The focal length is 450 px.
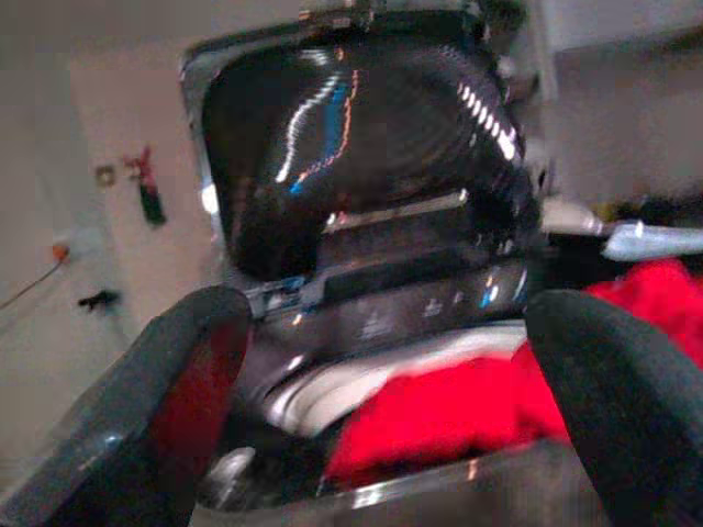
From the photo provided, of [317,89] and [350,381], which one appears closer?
[317,89]

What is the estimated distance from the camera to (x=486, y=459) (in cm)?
23.1

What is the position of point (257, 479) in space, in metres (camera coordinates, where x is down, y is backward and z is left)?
(0.124, -0.251, 0.057)

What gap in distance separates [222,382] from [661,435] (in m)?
0.073

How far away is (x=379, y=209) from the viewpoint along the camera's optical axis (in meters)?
0.589

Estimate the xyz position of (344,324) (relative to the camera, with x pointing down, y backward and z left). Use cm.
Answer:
(9.1, -64.2, 1.8)

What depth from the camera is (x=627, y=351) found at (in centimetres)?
6.9

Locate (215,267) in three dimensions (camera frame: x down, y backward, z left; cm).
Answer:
(0.7, -60.1, 19.1)

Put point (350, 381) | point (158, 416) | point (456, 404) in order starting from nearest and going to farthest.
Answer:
point (158, 416) → point (456, 404) → point (350, 381)

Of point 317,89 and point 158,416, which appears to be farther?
point 317,89

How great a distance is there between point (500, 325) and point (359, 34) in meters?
0.461

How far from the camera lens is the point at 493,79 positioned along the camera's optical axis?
64.8 centimetres

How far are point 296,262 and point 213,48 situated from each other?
300 mm

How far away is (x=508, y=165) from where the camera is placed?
0.622m

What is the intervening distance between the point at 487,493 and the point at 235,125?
50.7 cm

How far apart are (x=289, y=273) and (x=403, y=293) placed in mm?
169

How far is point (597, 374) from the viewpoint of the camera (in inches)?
2.99

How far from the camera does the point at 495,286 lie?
662 millimetres

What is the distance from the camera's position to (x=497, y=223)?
648mm

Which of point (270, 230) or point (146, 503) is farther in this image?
point (270, 230)

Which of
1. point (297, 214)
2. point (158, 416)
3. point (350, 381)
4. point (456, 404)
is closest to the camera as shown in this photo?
point (158, 416)

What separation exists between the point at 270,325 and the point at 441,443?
0.397 meters

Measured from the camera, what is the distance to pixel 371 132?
1.897ft
